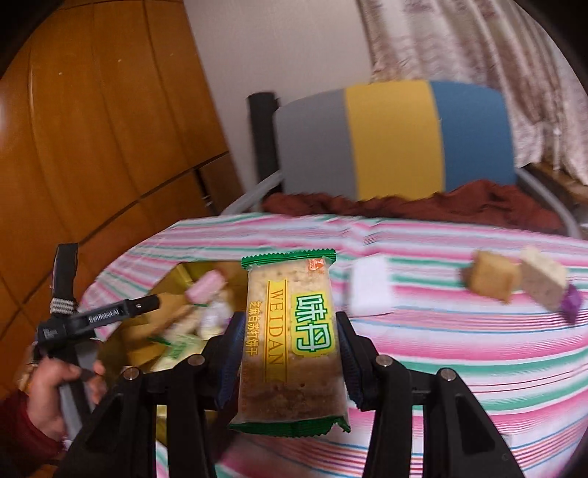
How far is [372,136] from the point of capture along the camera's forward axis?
778 mm

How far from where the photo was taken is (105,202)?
2.362ft

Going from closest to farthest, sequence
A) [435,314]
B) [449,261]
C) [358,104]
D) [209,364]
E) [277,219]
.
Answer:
[209,364] → [435,314] → [449,261] → [277,219] → [358,104]

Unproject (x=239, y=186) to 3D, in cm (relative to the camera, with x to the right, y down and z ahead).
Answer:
(-34.6, -50.1, 152.6)

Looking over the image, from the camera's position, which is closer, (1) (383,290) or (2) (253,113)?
(1) (383,290)

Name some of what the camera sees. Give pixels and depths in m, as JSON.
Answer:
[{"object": "weidan packet", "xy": [294, 342], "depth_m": 0.098}]

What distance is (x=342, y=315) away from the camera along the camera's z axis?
0.11 meters

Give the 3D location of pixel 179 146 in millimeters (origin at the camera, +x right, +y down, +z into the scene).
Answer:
(-607, -611, 1039)

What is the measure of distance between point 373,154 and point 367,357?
0.92m

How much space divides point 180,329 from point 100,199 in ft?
2.75

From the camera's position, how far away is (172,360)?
0.760 feet

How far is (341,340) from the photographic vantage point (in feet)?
0.31

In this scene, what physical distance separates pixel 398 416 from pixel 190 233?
750 mm

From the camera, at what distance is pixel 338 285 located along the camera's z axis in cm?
32.5

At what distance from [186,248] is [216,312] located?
1.230ft

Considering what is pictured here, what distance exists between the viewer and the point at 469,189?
1.411 ft

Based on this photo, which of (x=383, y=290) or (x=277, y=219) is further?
(x=277, y=219)

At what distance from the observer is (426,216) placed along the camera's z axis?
0.40m
